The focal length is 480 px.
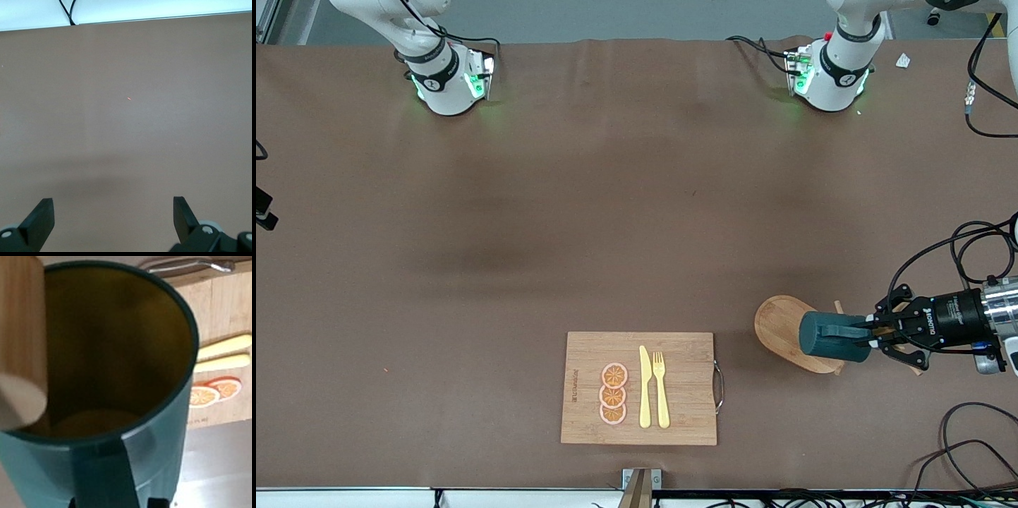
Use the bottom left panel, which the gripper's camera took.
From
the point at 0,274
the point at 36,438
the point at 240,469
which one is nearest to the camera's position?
the point at 0,274

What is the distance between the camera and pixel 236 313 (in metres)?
0.52

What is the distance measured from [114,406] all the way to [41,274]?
0.324ft

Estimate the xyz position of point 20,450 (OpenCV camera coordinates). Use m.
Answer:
(-0.030, 0.019, 0.137)

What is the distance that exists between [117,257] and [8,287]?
370 mm

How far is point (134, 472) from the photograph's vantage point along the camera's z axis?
144 millimetres

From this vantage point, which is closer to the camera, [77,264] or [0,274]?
[0,274]

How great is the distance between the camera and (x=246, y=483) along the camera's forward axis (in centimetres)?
105.5

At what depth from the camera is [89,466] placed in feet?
0.42

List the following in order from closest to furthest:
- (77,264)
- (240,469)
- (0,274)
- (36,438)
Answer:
(0,274), (36,438), (77,264), (240,469)

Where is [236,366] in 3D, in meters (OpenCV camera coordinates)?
(0.140, -0.020, 0.602)

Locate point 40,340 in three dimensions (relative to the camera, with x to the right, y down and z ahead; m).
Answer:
(-0.019, -0.009, 0.106)

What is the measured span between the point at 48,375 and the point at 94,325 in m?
0.03

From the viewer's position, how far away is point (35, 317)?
0.352 feet

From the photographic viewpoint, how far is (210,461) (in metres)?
0.92

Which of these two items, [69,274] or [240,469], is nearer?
[69,274]

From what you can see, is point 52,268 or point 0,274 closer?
point 0,274

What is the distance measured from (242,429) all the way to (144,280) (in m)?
0.69

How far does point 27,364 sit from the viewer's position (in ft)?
0.33

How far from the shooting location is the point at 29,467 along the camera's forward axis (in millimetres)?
143

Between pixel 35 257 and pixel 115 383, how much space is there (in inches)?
3.62

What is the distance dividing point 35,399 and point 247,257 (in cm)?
42.0

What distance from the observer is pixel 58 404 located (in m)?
0.20
